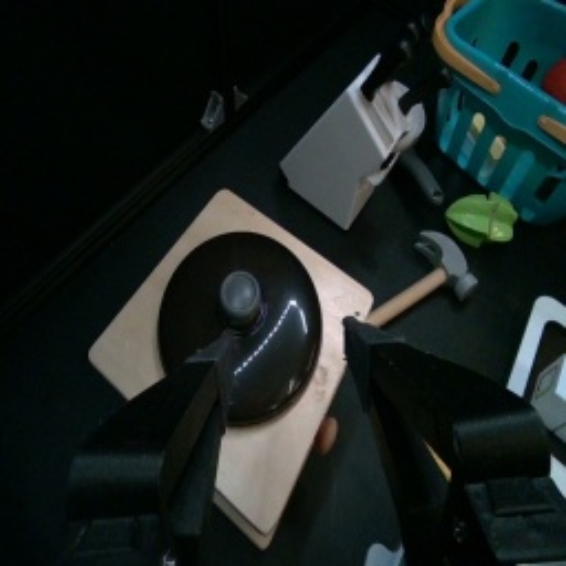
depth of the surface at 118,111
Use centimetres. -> I'd say 38.9 cm.
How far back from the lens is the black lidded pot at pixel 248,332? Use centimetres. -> 24.7 cm from the camera.
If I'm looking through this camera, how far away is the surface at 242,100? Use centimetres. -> The surface at 242,100 sits about 51.7 cm away.
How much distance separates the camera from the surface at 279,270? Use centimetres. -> It's 27.6 cm away.
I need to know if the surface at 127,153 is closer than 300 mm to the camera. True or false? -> False.
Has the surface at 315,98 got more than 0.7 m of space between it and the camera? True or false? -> False.
